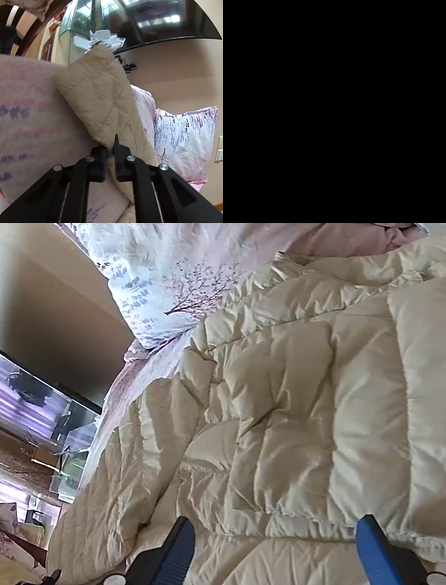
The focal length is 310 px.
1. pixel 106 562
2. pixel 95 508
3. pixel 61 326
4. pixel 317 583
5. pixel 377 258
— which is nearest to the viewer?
pixel 317 583

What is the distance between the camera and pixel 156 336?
1.546 ft

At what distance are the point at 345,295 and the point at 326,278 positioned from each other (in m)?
0.03

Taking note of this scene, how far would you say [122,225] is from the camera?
0.33m

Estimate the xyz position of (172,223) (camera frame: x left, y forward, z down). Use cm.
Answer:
(6.4, 30.1, -20.5)

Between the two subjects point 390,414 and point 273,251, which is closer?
point 390,414

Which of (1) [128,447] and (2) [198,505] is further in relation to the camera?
(1) [128,447]

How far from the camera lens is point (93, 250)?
15.56 inches

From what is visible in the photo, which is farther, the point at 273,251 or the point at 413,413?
the point at 273,251

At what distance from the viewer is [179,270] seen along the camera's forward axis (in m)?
0.34

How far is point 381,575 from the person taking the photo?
0.237ft

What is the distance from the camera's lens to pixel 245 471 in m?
0.20

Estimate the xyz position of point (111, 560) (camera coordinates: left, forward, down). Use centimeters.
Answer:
(11.8, 26.3, 14.9)

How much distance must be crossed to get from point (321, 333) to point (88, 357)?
2.543ft

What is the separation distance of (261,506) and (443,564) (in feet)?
0.35

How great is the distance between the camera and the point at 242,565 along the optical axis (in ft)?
0.52

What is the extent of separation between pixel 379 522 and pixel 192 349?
0.26 metres

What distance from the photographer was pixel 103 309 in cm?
69.8

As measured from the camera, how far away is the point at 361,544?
0.10m

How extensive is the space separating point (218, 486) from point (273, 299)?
0.16 meters

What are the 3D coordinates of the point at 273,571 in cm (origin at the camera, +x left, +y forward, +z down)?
(-2.5, 14.1, 8.8)

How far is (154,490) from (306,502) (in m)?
0.14

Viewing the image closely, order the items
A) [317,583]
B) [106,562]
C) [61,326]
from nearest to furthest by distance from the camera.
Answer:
1. [317,583]
2. [106,562]
3. [61,326]
